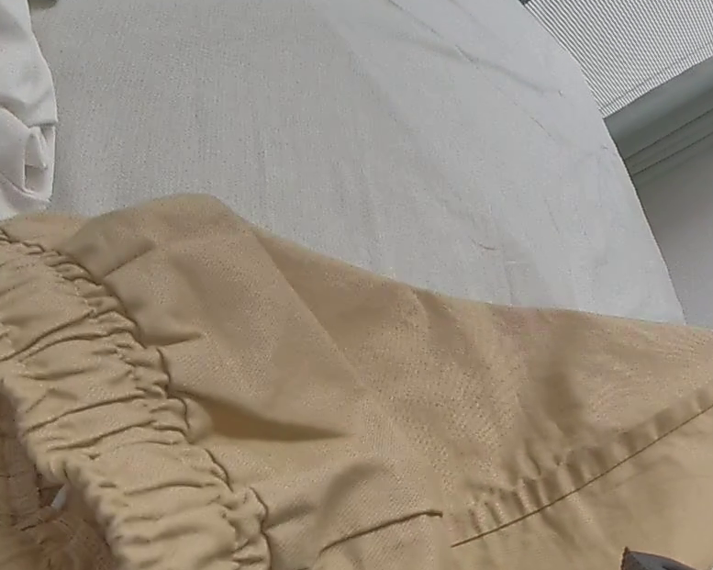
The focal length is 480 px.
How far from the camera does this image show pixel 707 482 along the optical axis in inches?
6.53

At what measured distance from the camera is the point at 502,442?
210 millimetres

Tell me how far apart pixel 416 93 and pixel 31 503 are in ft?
1.400

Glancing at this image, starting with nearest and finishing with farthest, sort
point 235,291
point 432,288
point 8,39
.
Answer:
point 235,291, point 8,39, point 432,288

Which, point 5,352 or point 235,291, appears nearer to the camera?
point 5,352

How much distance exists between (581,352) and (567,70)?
3.870ft

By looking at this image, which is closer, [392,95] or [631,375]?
[631,375]

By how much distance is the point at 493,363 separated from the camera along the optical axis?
0.239 meters

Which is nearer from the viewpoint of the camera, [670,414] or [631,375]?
[670,414]

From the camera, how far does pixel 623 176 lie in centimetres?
104.7

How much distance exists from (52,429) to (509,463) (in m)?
0.188

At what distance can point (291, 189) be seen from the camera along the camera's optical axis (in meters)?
0.277

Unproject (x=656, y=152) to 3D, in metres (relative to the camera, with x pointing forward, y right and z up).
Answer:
(1.651, 1.175, 0.546)

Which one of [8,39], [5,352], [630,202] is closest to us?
[5,352]

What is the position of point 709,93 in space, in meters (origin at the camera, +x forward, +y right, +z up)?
(1.382, 1.241, 0.714)

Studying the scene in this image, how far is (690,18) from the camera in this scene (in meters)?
1.250

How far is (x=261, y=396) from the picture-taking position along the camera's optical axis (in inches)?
4.05

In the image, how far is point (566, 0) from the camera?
124.8 centimetres

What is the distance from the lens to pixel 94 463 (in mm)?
69

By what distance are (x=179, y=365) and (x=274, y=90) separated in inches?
10.07

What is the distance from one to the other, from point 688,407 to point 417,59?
0.417 m

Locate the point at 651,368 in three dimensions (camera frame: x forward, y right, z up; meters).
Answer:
(0.213, 0.150, -0.041)

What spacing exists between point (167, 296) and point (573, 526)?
178 mm
